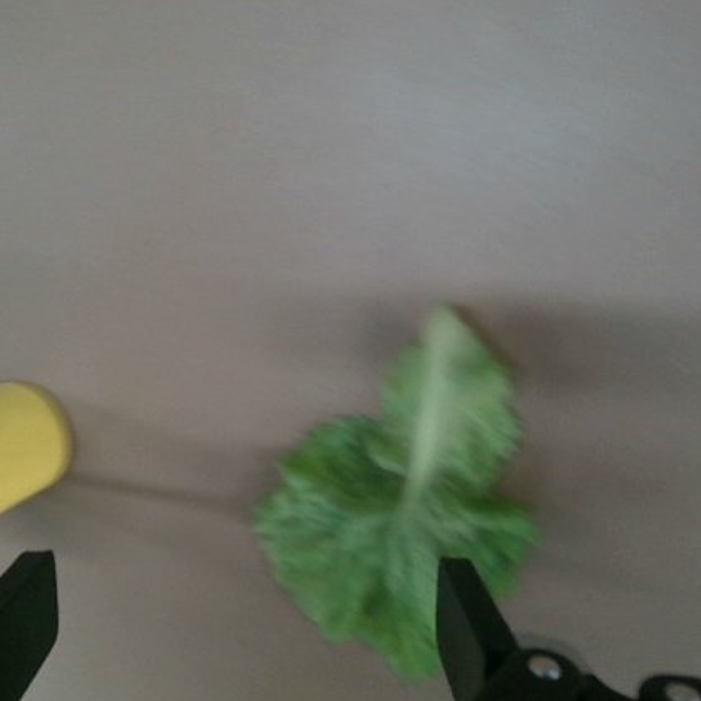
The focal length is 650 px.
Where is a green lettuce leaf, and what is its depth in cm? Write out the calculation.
Pixel: (382, 496)
Edges: (337, 420), (506, 591)
Apparent span = √((506 - 337)² + (591 - 420)²) = 240 px
Real span ≈ 10.8 cm
Distance = focal length · real span / apparent span = 650 · 10.8 / 240 = 29.3 cm
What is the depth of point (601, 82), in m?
0.245
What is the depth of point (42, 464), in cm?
33.4
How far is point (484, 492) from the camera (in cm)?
27.6
